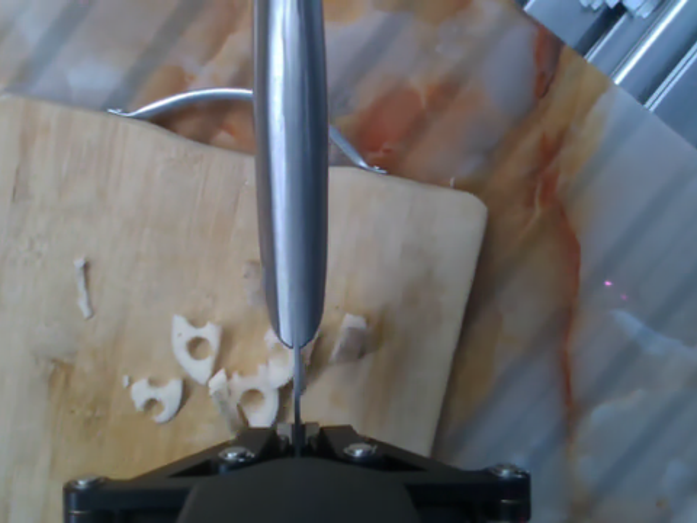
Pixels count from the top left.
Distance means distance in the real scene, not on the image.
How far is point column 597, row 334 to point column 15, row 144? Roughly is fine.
12 inches
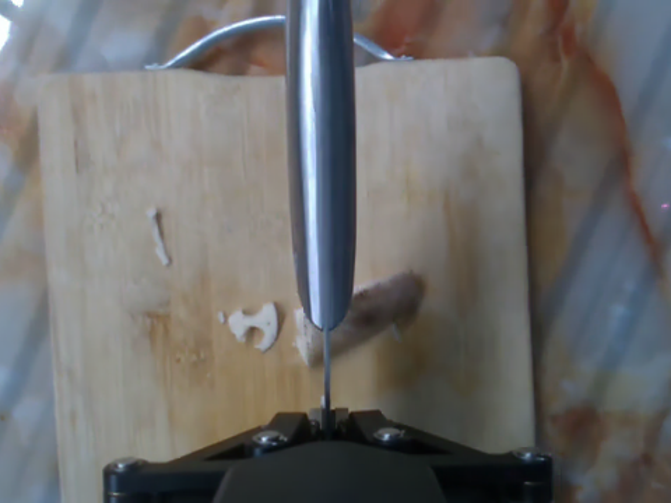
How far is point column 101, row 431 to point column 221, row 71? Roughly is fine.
7 inches
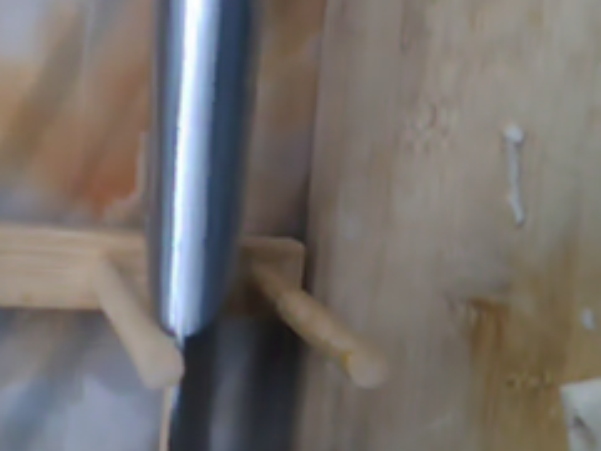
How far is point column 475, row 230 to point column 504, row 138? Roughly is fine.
1 inch
